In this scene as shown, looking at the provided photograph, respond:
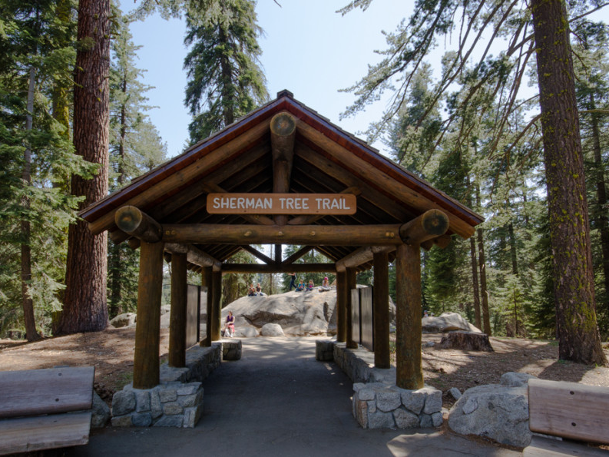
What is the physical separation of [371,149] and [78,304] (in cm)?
907

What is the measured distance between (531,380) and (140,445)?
4135mm

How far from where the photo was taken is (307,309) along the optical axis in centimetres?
1837

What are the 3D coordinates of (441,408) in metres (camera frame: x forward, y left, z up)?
(5.61, -1.93, -2.55)

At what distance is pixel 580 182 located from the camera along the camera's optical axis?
819 cm

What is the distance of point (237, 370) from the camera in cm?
913

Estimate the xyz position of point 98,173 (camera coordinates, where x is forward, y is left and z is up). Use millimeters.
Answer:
(10632, 5893, 1557)

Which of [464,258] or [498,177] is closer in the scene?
[498,177]

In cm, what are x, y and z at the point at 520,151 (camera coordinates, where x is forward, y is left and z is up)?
(1242, -662, 237)

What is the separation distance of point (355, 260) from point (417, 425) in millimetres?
4278

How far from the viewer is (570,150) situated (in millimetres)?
8295

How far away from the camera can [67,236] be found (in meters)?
11.9

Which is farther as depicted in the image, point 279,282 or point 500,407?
point 279,282

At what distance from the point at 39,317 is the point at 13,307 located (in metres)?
3.49

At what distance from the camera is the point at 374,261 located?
772 centimetres

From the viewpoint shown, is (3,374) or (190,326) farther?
(190,326)

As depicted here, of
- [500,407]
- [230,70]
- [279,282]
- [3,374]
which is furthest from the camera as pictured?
[279,282]

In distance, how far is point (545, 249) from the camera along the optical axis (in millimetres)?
16126

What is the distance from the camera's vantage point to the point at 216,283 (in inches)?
422

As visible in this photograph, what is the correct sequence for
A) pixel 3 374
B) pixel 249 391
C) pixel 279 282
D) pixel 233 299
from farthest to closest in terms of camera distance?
pixel 279 282
pixel 233 299
pixel 249 391
pixel 3 374

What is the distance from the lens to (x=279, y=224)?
558cm

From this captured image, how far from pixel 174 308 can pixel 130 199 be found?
245 centimetres

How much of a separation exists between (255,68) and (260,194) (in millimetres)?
14248
